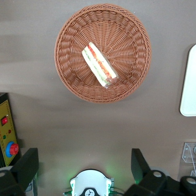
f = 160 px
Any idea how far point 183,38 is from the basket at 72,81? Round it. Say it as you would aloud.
Fifteen inches
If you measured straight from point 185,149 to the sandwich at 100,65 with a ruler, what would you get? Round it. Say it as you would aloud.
Twenty inches
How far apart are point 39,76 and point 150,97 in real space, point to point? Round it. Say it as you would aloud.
Sixteen inches
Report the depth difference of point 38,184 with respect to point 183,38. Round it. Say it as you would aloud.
Nine inches
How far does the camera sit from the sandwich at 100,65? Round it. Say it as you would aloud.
Eighteen inches
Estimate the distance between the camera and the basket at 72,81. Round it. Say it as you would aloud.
Twenty-one inches
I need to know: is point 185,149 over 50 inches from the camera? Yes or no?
No
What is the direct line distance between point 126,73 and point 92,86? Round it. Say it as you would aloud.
Five inches
